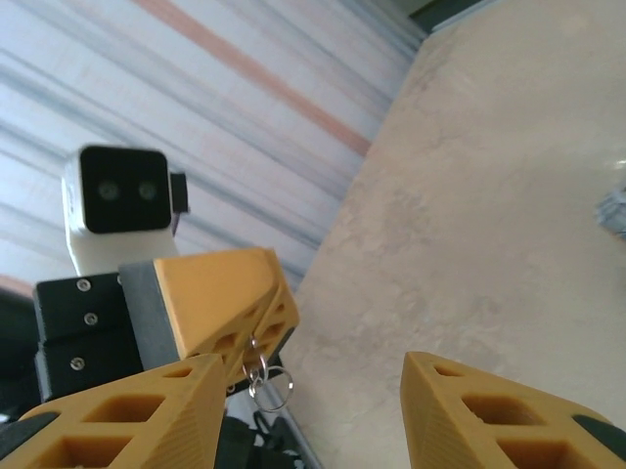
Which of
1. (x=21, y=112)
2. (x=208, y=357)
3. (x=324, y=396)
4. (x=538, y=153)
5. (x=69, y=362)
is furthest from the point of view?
(x=21, y=112)

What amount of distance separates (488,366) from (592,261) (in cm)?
12.2

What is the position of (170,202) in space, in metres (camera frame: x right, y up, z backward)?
(-0.070, 0.015, -0.185)

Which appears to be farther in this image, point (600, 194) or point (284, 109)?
point (284, 109)

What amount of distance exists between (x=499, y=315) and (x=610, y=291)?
91 millimetres

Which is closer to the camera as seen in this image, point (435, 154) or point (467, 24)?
point (435, 154)

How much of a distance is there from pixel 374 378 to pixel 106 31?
0.659m

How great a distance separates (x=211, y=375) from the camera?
0.083m

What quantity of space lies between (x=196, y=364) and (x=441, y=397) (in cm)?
5.1

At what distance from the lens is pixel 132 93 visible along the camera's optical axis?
25.00 inches

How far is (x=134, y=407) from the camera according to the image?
2.89 inches

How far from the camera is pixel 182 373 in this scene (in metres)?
0.081

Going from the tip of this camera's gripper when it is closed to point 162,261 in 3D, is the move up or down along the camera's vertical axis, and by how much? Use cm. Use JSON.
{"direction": "up", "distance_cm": 2.7}

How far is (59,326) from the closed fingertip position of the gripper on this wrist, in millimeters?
109

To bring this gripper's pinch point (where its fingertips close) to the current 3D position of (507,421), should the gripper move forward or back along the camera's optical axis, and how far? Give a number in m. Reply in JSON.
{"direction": "back", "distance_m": 0.021}

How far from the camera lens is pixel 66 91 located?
60.4 centimetres

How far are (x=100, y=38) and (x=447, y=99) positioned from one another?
1.832 feet

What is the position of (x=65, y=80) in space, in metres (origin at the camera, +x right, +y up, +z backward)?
(-0.397, 0.243, -0.601)

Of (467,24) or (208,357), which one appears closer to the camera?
(208,357)

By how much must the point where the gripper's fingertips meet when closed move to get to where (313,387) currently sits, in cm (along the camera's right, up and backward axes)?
(-0.3, -18.5, -45.1)

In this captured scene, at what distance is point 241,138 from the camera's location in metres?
0.709

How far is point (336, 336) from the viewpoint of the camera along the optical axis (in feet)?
1.813

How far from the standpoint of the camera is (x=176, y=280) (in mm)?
119

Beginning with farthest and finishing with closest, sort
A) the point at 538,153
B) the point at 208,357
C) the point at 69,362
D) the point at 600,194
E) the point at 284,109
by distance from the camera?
1. the point at 284,109
2. the point at 538,153
3. the point at 600,194
4. the point at 69,362
5. the point at 208,357

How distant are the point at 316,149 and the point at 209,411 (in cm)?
71.3

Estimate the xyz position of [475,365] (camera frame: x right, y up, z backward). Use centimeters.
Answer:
(14.7, -12.1, -34.7)

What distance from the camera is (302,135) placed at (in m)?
0.750
